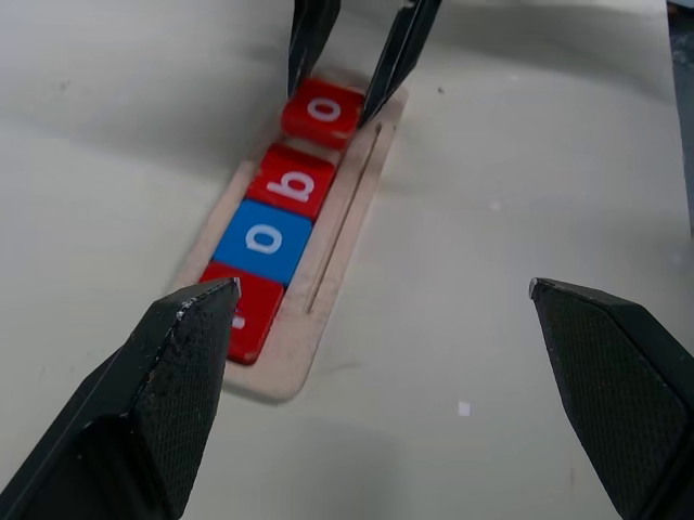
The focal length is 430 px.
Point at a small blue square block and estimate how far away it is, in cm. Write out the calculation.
Location: (264, 241)
Edges: (227, 228), (301, 254)
Size in the image = √((301 - 227)² + (254 - 228)²) = 78 px
Physical size ≈ 3.1 cm
Depth = focal length × physical size / size in the image = 430 × 3.1 / 78 = 17.1 cm
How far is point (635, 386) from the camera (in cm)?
6.6
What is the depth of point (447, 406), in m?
0.153
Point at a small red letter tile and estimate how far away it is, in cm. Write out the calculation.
Location: (323, 111)
Edges: (288, 102), (356, 124)
Size in the image = √((356 - 288)² + (124 - 102)²) = 71 px
Physical size ≈ 3.2 cm
Depth = focal length × physical size / size in the image = 430 × 3.2 / 71 = 19.4 cm
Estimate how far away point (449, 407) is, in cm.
15.3
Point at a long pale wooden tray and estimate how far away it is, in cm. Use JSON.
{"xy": [275, 378], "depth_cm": 15.1}
